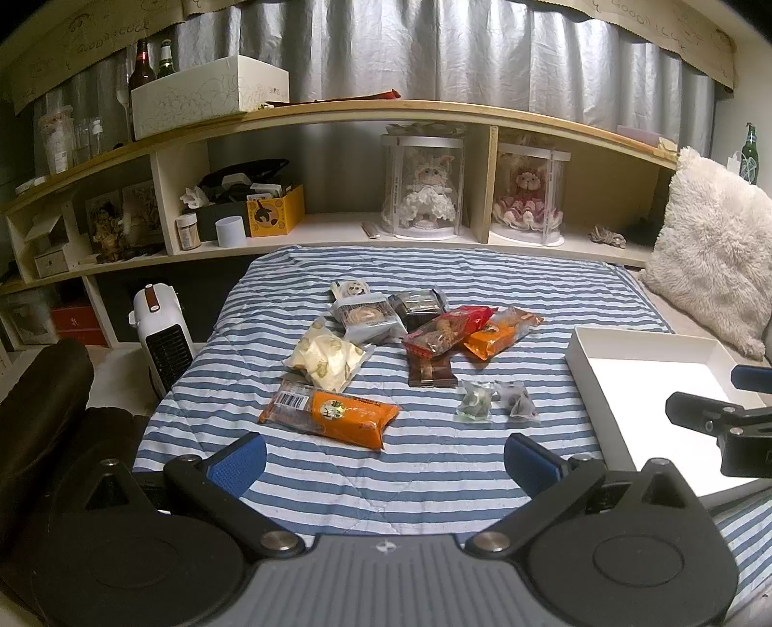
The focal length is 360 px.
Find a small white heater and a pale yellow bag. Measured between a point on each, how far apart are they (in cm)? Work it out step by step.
Small white heater: pixel (161, 332), depth ≈ 55.2 cm
Pale yellow bag: pixel (328, 360), depth ≈ 39.4 cm
Gap across the image ≈ 33.8 cm
Depth gap = 55.2 − 39.4 = 15.8 cm
Total distance = √(gap across the image² + depth gap²) = √(33.8² + 15.8²) = 37.3 cm
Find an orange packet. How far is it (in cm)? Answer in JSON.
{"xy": [333, 415], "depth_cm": 33.0}
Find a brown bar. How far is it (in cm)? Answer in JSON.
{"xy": [429, 371], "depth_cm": 40.9}
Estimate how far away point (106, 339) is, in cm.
83.6
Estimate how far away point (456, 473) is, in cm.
32.0
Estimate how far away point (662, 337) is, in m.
0.431
